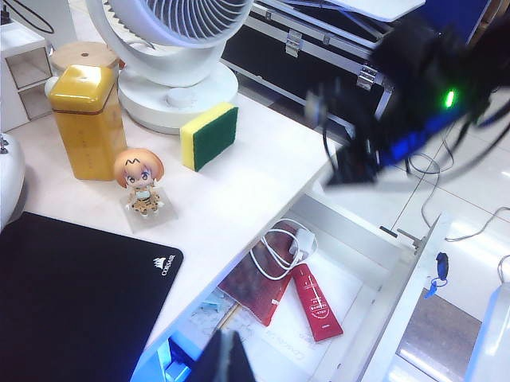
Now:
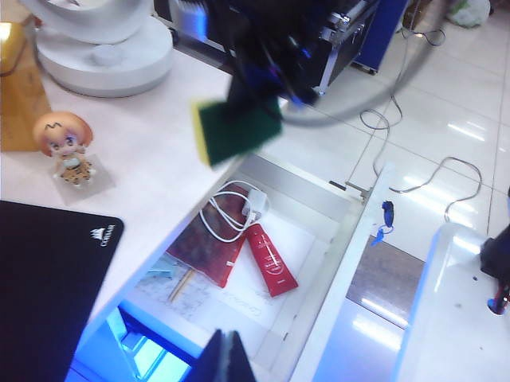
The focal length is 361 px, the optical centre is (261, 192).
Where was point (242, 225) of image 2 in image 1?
[289, 264]
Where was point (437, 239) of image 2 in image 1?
[496, 298]
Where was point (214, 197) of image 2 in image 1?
[265, 234]
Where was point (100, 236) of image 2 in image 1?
[161, 265]
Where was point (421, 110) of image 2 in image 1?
[475, 156]
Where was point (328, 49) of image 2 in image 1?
[380, 93]
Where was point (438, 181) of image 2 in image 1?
[491, 232]
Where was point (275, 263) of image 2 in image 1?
[320, 306]
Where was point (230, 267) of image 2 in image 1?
[275, 305]
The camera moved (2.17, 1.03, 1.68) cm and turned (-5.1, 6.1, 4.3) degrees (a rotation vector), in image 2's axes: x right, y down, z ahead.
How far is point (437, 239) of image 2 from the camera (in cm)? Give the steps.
Match in image 1: (496, 298)
Lens distortion: small
Corrected for the turn = (496, 298) rotated by (5.1, -6.1, -4.3) degrees = (446, 244)
Parallax in x = 446 - 437 = 9 px, too small to triangulate
Depth ≈ 50.1 cm
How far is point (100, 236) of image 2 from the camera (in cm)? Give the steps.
Match in image 1: (161, 265)
Lens distortion: small
Corrected for the turn = (161, 265) rotated by (5.1, -6.1, -4.3) degrees = (125, 243)
Parallax in x = 125 - 100 = 25 px
Pixels from centre = 125 - 261 = -136 px
Depth = (focal length · move right - pixels from centre · move ahead) / parallax = (361 · 2.17 - (-136) · 1.68) / 25 = (783.37 - (-228.48)) / 25 = 1011.85 / 25 = 40.5 cm
